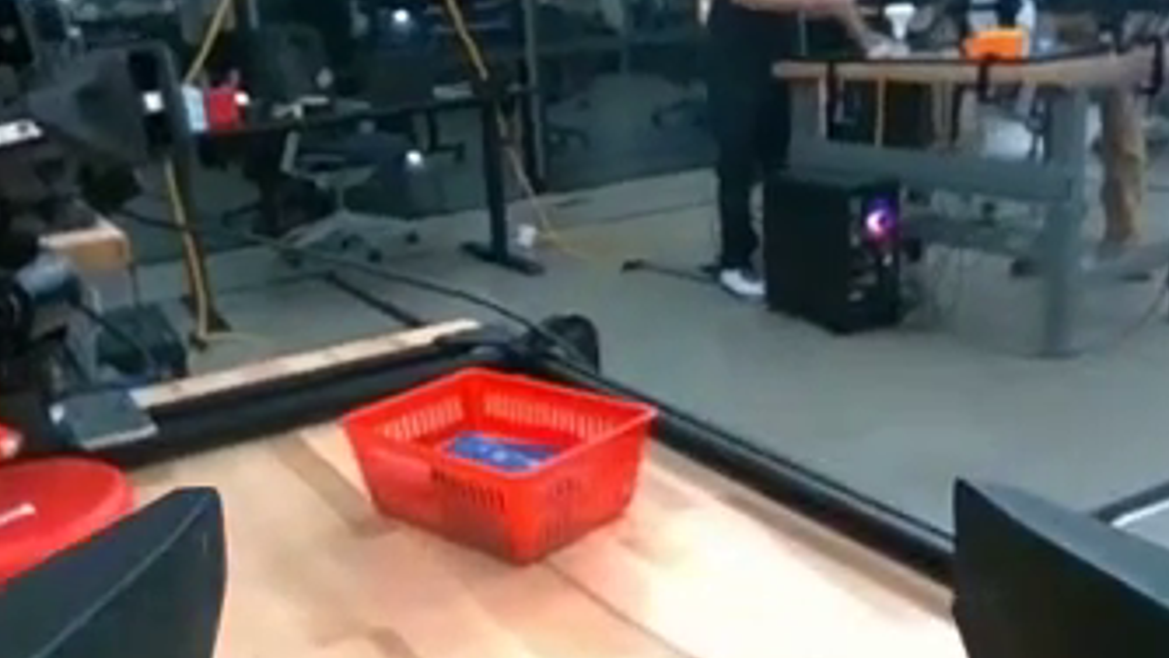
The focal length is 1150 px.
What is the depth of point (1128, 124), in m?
3.321
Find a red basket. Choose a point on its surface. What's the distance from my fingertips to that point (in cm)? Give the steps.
Where the fingertips would meet: pixel (614, 546), depth ≈ 10.9 cm
Red basket: pixel (498, 512), depth ≈ 59.4 cm
Ahead = object depth − fingertip depth = 59.4 − 10.9 = 48.5 cm
Right of the fingertips ≈ -1.3 cm
Down from the fingertips ≈ 6.5 cm
Straight-line distance = √(ahead² + right² + down²) = √(48.5² + (-1.3)² + 6.5²) = 49.0 cm
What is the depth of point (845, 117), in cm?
371.9
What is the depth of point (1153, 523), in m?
2.297
